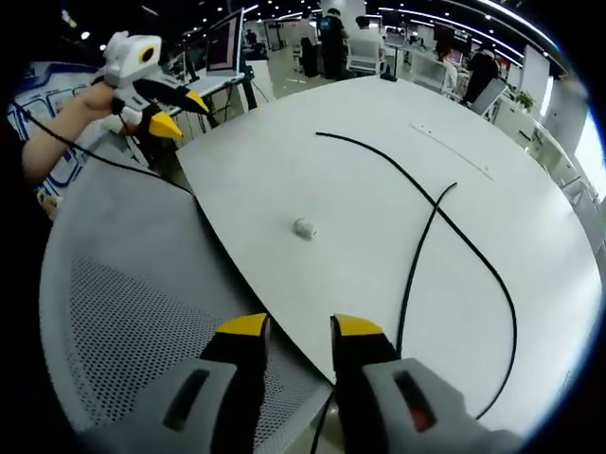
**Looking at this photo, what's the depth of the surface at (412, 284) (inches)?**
9.4 in

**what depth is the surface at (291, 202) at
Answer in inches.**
13.3 in

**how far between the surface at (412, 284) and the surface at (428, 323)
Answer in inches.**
2.4 in

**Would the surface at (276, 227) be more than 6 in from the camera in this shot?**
Yes

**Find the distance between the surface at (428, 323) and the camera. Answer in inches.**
8.1 in

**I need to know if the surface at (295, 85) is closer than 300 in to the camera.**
Yes

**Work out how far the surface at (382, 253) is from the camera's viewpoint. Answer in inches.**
10.6 in

